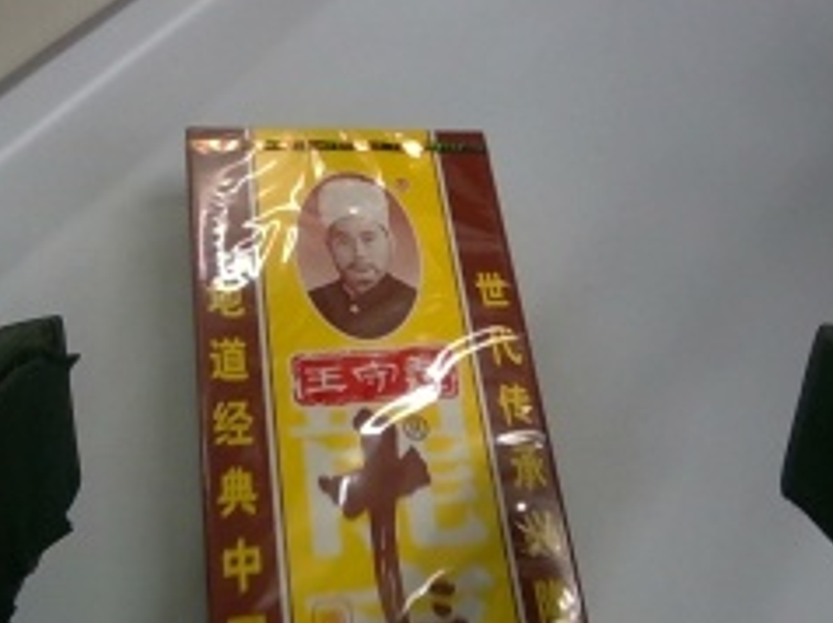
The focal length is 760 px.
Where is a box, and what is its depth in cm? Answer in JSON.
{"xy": [400, 621], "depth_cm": 11.2}
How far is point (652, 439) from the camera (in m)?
0.16
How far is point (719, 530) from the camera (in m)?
0.15
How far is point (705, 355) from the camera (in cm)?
16.9
